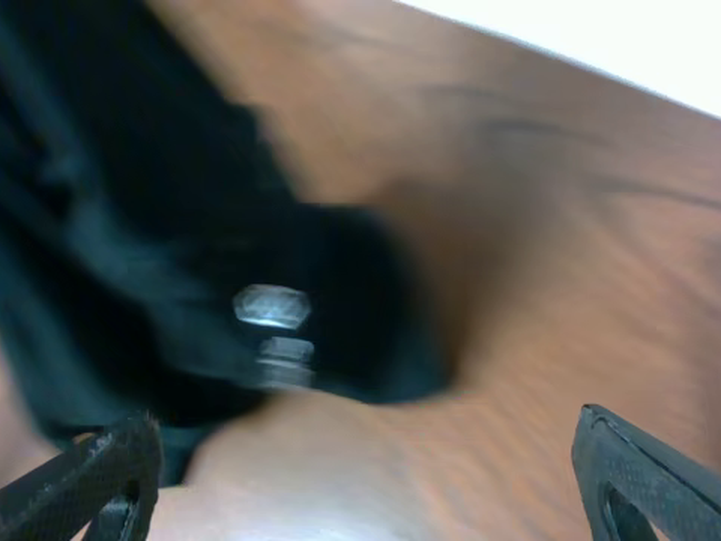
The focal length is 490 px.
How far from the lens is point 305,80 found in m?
0.582

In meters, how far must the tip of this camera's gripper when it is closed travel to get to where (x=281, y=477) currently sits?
0.264

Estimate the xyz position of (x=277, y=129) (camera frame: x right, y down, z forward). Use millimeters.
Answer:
(-94, -158, 549)

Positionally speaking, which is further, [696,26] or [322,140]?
[322,140]

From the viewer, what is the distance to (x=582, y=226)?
1.159 ft

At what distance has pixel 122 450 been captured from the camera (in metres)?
0.084

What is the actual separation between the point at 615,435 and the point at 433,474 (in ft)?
0.780

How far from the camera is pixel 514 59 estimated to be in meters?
0.475

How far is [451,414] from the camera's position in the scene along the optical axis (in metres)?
0.314

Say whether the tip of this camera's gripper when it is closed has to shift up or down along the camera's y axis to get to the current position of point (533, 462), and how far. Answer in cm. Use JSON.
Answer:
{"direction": "down", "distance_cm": 7.7}

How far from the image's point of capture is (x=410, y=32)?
0.560m

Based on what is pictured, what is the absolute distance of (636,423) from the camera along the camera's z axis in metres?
0.275

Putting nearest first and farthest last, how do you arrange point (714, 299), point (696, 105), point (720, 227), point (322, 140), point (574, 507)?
point (574, 507), point (714, 299), point (720, 227), point (696, 105), point (322, 140)

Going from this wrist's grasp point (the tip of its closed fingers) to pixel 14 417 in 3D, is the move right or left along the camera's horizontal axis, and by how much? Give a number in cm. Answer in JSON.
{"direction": "left", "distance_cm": 32.1}

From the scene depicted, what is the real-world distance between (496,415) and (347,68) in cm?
43.0

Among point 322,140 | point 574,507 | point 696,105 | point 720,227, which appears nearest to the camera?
point 574,507

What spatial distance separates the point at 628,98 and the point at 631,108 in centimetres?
1.3

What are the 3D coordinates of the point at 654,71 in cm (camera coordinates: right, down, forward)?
(23.4, -15.8, 38.2)

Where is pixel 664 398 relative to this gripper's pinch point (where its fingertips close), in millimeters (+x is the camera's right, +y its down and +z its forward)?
(174, 39, 181)

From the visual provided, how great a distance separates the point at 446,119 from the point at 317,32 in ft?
0.908

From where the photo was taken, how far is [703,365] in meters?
0.278

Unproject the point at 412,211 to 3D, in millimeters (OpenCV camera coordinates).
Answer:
(44, -51, 417)

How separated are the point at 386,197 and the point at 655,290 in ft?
0.729

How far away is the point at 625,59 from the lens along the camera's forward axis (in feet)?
1.300

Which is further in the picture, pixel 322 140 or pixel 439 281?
pixel 322 140

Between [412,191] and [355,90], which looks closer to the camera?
[412,191]

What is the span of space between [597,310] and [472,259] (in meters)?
0.095
